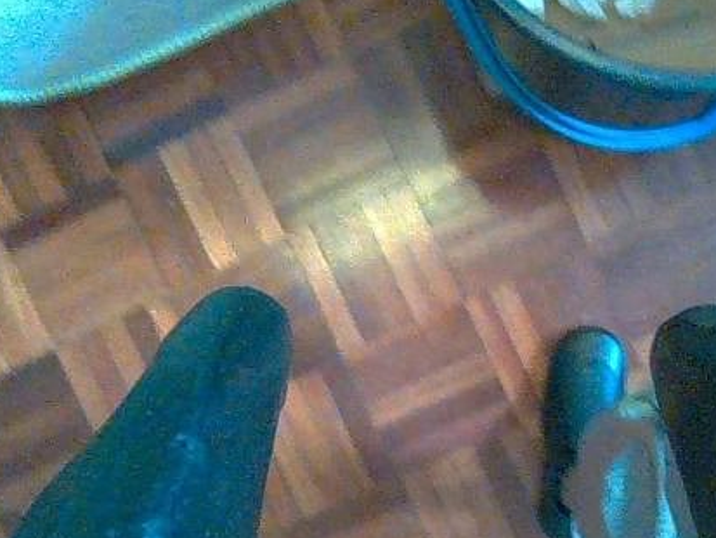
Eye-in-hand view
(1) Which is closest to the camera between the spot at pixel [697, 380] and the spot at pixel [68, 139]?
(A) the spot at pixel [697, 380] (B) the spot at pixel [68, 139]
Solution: A
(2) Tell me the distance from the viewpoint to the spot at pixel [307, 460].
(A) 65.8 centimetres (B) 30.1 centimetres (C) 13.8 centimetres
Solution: A
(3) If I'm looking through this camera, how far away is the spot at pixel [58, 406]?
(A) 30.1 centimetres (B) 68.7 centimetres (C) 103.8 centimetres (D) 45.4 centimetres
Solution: B
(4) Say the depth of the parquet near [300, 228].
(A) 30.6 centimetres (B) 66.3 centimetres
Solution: B
